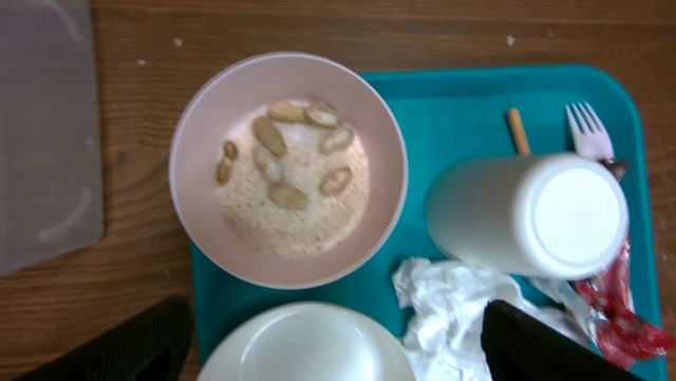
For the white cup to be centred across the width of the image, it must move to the left.
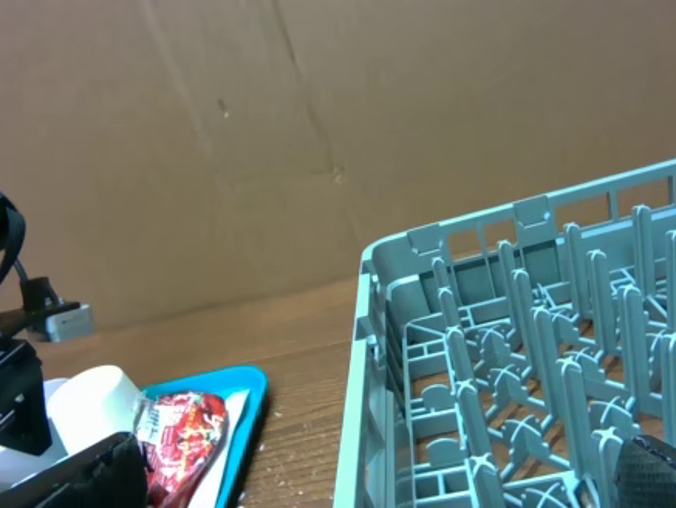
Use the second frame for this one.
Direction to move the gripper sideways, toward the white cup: left.
